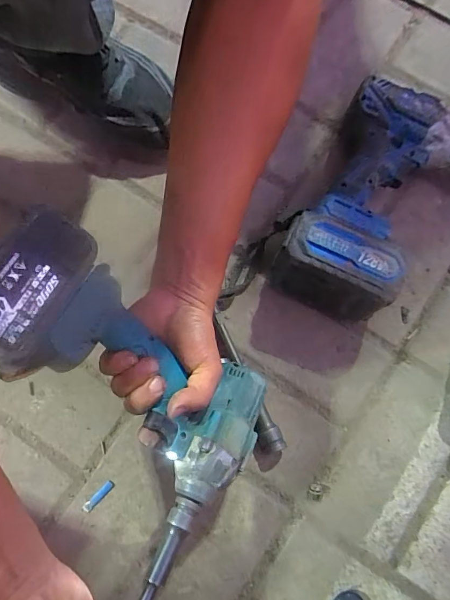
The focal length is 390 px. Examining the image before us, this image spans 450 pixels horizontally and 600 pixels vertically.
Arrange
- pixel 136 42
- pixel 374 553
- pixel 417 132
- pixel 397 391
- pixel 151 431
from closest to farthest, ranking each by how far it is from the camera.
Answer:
pixel 151 431 < pixel 374 553 < pixel 397 391 < pixel 417 132 < pixel 136 42

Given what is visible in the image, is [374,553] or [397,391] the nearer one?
[374,553]

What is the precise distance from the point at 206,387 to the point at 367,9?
55.4 centimetres

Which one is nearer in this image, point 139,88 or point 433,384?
point 433,384

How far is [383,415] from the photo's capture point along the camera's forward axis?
1.317 ft

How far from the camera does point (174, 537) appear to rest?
0.276 meters

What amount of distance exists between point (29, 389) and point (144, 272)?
18.3 centimetres

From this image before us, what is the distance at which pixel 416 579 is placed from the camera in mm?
344

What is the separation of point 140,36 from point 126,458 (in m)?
0.540

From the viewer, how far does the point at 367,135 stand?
1.588ft

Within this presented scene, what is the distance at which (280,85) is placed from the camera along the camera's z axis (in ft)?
0.986

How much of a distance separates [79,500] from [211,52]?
393mm

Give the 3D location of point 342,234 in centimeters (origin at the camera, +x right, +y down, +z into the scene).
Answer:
(10.7, -5.1, 39.1)

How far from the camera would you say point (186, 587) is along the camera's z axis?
0.326m

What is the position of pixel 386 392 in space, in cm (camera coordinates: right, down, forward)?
(16.9, 10.4, 41.1)

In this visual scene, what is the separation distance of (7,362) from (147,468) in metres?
0.202

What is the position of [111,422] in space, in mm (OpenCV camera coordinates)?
(-122, 134, 387)

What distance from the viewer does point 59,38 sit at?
308 mm

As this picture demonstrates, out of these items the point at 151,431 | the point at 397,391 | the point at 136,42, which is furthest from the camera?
the point at 136,42

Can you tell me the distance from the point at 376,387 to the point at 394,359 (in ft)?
0.130

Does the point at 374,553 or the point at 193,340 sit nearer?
the point at 193,340

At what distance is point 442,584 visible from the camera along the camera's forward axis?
0.343 m

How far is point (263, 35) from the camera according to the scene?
289 millimetres
